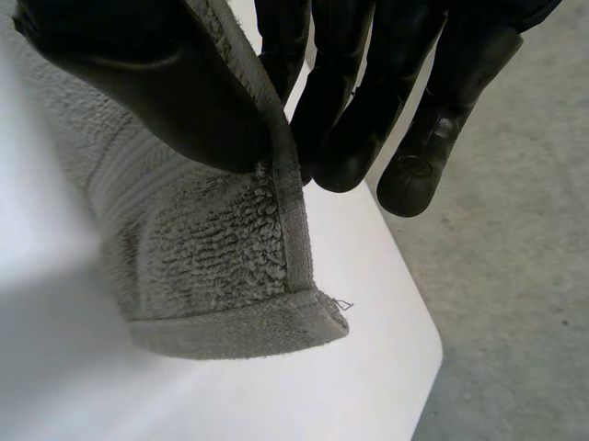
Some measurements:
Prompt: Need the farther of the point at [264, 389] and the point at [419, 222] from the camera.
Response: point at [419, 222]

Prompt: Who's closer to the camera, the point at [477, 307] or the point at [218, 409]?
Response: point at [218, 409]

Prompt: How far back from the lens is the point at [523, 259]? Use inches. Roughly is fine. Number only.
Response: 24

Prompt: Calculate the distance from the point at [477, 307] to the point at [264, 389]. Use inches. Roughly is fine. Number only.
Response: 19

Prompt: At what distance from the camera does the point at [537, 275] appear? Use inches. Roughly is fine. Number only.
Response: 24

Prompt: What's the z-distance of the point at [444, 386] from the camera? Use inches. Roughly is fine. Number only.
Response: 29

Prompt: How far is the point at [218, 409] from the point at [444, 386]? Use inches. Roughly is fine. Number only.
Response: 23

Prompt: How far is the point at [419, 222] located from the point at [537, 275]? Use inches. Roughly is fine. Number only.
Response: 8

